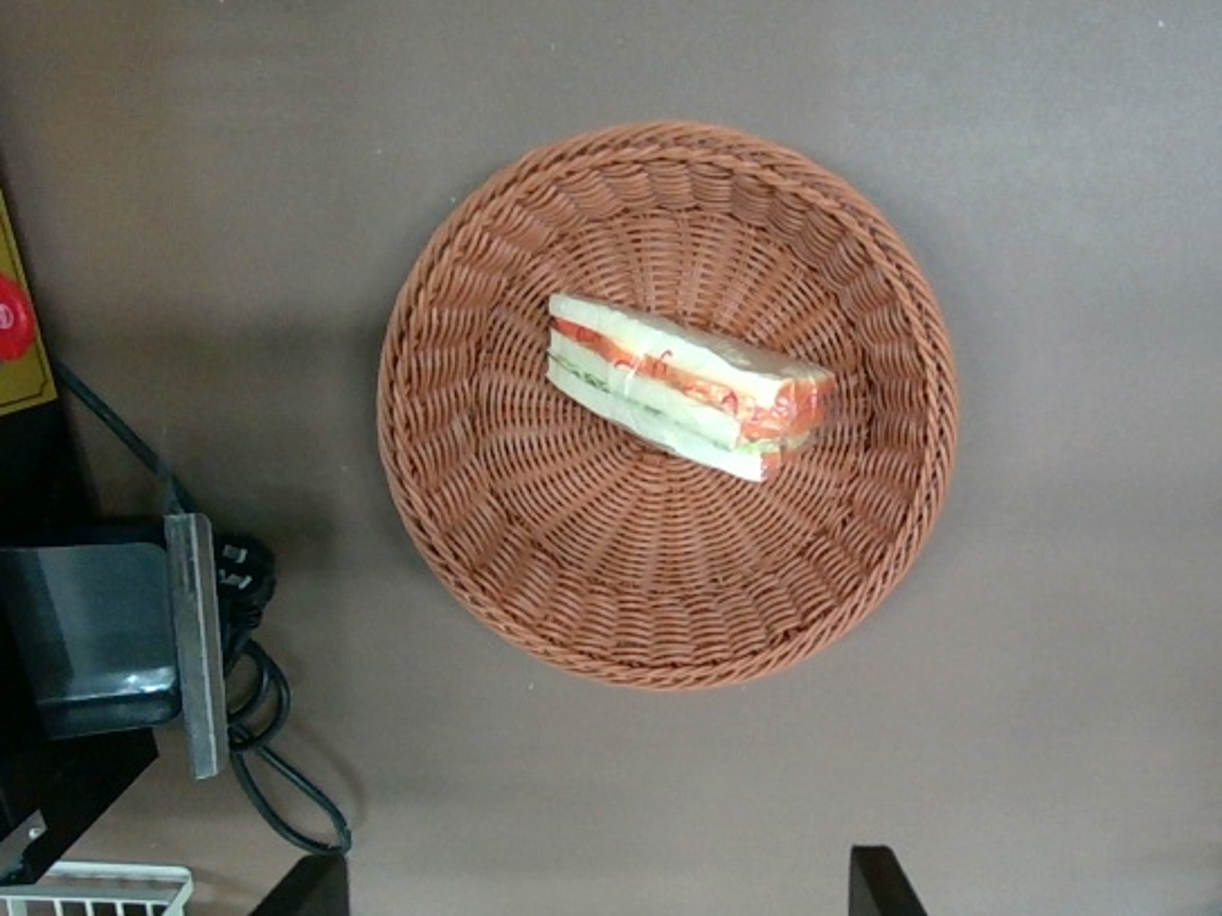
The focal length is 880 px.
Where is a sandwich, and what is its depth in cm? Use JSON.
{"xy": [687, 383], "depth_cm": 38.7}
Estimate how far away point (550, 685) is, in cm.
55.6
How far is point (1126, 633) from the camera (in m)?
0.558
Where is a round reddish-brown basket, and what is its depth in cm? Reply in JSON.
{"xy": [653, 597], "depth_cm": 52.6}
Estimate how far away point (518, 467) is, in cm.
49.4
